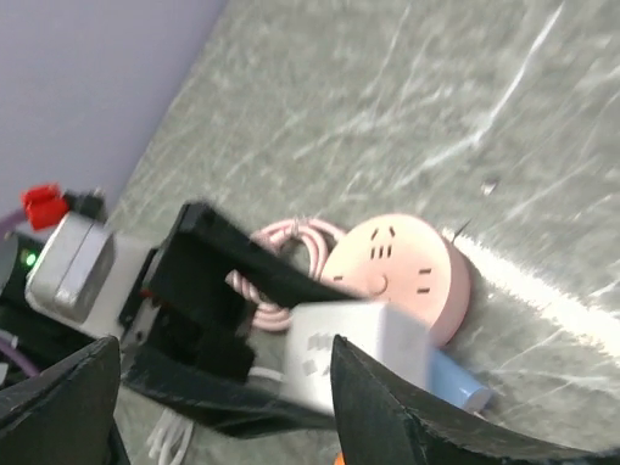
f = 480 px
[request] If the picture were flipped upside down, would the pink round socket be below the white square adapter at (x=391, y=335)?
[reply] yes
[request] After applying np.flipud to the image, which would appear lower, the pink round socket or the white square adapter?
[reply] the pink round socket
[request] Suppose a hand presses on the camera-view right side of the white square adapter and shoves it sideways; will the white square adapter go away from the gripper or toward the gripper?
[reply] toward the gripper
